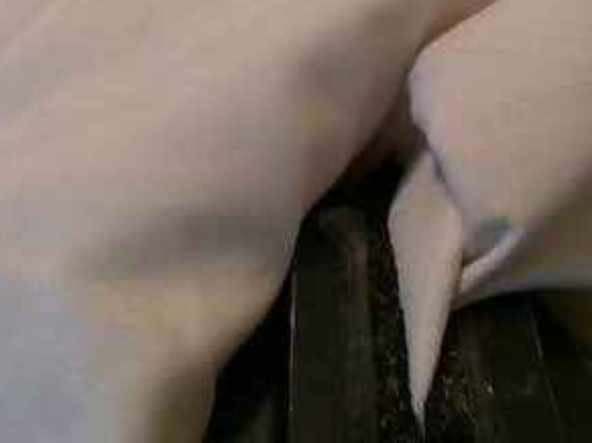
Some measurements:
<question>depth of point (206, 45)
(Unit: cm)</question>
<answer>8.8 cm.</answer>
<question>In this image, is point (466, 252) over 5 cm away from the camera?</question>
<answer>Yes.</answer>
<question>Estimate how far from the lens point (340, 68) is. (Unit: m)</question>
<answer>0.083 m.</answer>
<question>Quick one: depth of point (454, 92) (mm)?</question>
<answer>77 mm.</answer>
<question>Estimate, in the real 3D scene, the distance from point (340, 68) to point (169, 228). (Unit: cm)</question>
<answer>2.5 cm.</answer>
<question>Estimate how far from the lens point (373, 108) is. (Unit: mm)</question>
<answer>85 mm.</answer>
